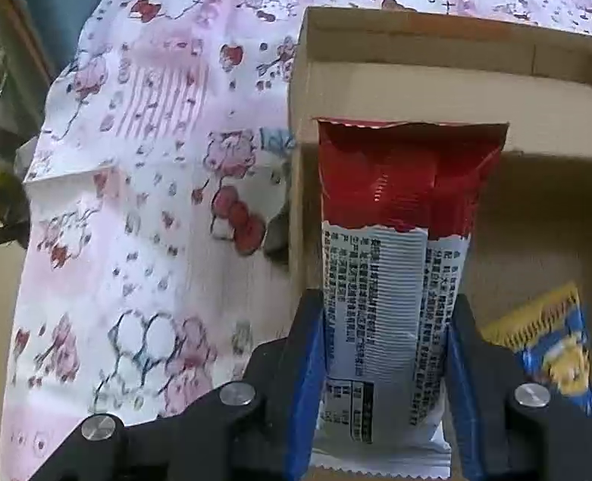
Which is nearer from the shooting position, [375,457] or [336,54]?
[375,457]

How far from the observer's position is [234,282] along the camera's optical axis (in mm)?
350

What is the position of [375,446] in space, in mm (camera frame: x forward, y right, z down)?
(118, 20, 57)

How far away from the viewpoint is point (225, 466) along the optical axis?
70 mm

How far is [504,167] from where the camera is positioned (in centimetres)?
25.0

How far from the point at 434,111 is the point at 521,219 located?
120mm

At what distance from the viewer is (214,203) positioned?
375 millimetres

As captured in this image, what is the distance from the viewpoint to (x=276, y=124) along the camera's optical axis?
422 mm

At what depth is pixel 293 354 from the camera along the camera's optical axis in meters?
0.10

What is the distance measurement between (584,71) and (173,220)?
40.0 cm

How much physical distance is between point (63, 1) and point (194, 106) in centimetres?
19.4

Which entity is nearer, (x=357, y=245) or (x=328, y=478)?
(x=357, y=245)

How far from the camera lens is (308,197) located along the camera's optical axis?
0.25m

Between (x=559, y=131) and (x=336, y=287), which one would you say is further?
(x=559, y=131)

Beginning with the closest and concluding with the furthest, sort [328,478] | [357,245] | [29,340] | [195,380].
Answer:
[357,245] → [328,478] → [195,380] → [29,340]

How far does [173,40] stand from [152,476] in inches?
19.02

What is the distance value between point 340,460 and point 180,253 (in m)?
0.26

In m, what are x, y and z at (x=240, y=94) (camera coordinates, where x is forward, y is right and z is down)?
(0.458, -0.059, -0.146)

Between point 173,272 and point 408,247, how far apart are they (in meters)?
0.28

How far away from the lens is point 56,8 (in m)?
0.39

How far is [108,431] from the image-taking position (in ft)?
0.26

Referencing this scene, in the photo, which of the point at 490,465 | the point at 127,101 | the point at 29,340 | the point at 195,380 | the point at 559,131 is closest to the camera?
the point at 490,465

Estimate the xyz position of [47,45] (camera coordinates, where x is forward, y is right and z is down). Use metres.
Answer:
(0.404, -0.267, -0.187)
